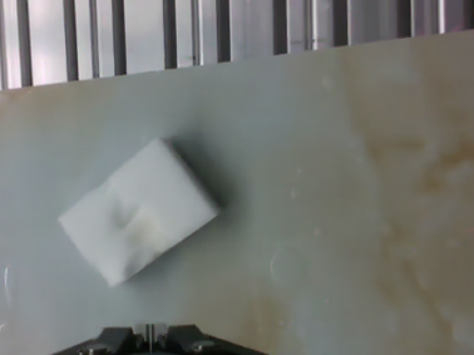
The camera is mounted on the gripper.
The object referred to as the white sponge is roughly 0.100 m long.
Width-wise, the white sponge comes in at 0.067 m.
